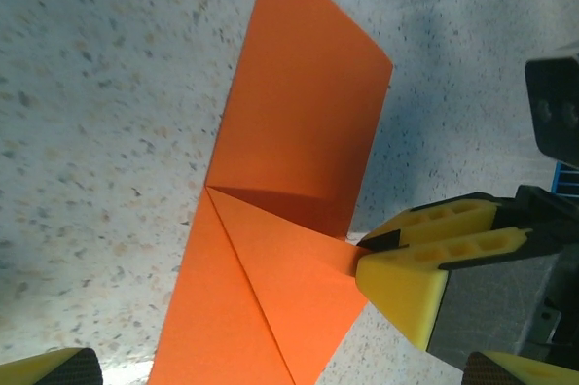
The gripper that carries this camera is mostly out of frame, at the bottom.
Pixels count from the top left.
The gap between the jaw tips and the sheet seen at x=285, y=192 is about 4 inches.
